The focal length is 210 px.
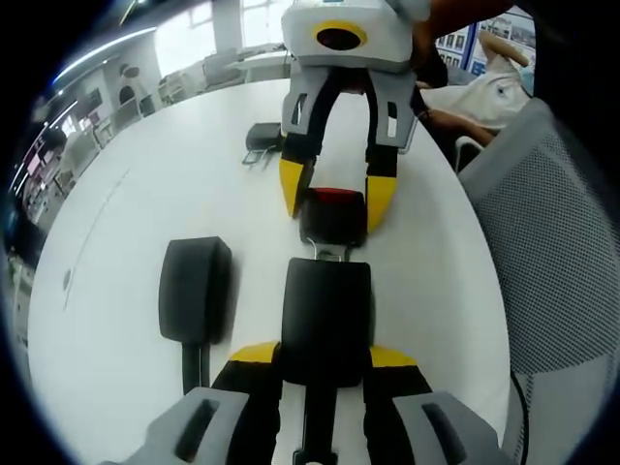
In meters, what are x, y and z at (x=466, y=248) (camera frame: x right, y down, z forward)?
(0.142, -0.001, 0.162)

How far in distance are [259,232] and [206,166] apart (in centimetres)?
14.0

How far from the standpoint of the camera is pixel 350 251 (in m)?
0.158

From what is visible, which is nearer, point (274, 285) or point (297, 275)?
point (297, 275)

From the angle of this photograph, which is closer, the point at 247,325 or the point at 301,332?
the point at 301,332

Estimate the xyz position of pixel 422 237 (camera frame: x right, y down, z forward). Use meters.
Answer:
(0.092, -0.010, 0.166)

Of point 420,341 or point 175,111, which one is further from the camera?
point 175,111

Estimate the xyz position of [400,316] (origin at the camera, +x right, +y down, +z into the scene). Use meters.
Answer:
(0.058, 0.047, 0.132)

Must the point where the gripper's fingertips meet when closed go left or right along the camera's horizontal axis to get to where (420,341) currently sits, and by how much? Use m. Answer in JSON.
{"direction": "right", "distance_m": 0.068}

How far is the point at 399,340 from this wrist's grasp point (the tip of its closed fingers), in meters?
0.052

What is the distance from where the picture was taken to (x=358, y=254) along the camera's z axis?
15.7 cm

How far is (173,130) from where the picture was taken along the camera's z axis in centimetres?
30.3

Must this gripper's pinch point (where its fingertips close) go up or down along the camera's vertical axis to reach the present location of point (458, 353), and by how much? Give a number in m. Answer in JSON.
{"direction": "down", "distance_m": 0.020}

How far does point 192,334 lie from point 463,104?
1.033 meters

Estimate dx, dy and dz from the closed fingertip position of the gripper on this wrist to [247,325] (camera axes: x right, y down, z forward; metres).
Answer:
(-0.052, -0.007, 0.012)

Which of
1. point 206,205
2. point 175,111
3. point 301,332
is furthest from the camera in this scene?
point 175,111

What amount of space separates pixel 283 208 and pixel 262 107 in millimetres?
290

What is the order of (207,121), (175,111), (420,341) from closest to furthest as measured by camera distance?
(420,341)
(207,121)
(175,111)

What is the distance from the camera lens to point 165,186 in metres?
0.202

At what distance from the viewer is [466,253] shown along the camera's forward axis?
0.159 metres

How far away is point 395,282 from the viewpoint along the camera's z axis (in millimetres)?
145

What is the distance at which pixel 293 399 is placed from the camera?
0.103 meters

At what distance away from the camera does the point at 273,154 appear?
0.224 meters

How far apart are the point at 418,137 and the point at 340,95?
214 millimetres

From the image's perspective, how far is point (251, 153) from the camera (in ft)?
0.732

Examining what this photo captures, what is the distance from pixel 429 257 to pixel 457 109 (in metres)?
0.848

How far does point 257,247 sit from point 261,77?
245.9cm
